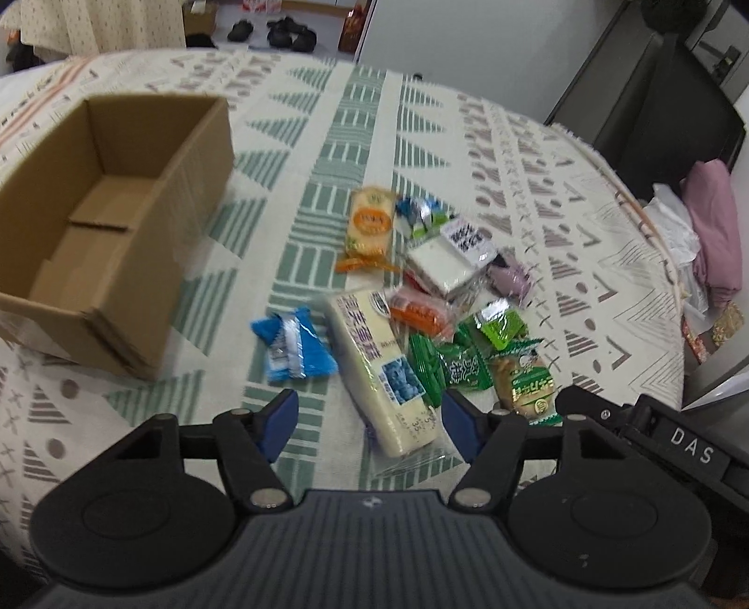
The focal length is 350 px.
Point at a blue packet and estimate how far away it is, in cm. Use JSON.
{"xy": [297, 354], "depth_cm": 19.9}
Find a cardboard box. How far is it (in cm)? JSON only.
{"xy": [105, 210], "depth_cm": 23.0}
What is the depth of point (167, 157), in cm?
24.3
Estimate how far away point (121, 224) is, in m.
0.23
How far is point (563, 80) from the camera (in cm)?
109.1
